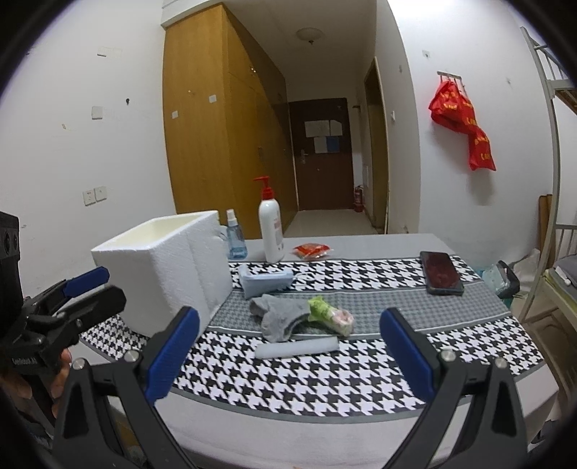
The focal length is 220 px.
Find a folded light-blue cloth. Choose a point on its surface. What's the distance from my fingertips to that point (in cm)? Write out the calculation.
Where the fingertips would meet: at (290, 306), depth ≈ 12.9 cm
Folded light-blue cloth: at (265, 281), depth ≈ 38.8 cm
Forward = object depth - fingertip depth = 38.8 - 12.9 = 25.9 cm
Right of the fingertips ≈ -4.3 cm
Down from the fingertips ≈ 2.8 cm
Straight-line distance = √(forward² + right² + down²) = √(25.9² + (-4.3)² + 2.8²) = 26.4 cm
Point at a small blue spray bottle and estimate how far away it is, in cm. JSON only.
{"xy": [234, 240], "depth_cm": 55.4}
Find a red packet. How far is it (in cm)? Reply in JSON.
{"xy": [312, 251], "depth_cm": 50.8}
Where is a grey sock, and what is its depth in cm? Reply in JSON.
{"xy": [281, 316], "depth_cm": 30.2}
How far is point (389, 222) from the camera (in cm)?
206.2
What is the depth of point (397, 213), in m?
1.774
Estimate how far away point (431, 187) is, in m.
1.167
